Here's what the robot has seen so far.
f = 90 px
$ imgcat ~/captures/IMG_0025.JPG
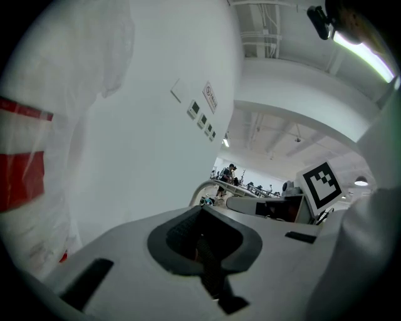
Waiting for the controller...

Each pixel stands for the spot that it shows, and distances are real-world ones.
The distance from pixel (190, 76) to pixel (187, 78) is 3 cm.
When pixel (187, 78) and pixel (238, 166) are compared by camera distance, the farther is pixel (238, 166).
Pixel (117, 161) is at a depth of 26 cm.
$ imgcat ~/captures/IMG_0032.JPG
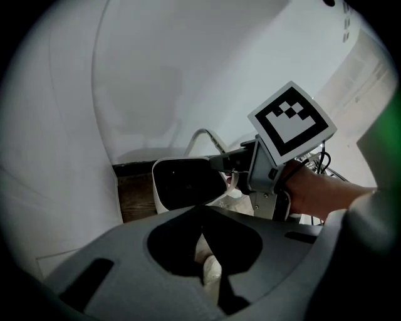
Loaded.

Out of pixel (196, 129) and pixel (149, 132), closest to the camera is pixel (149, 132).
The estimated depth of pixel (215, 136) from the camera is 20 cm.
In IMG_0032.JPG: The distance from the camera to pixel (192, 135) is 37 cm.
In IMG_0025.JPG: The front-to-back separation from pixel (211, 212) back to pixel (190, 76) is 31 cm.
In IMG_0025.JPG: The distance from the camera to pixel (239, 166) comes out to 445 cm.
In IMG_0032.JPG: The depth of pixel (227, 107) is 30 cm.
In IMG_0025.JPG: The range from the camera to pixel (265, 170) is 396 cm.
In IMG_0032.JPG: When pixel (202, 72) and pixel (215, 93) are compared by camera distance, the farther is pixel (215, 93).
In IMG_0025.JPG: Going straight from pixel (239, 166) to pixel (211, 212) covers 480 cm.
